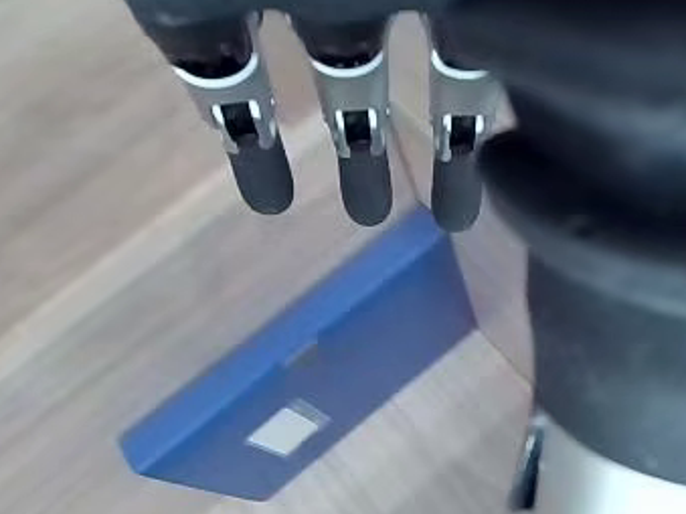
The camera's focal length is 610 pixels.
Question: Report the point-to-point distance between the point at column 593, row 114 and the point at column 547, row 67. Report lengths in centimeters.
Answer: 0.9 centimetres

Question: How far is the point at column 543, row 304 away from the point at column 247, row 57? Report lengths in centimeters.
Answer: 9.2 centimetres

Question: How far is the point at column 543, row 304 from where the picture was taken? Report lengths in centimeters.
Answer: 10.8 centimetres

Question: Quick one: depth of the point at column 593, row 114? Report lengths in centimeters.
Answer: 8.1 centimetres

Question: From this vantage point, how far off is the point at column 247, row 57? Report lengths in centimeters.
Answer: 15.5 centimetres

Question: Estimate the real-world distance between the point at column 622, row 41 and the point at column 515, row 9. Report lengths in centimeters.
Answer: 1.6 centimetres

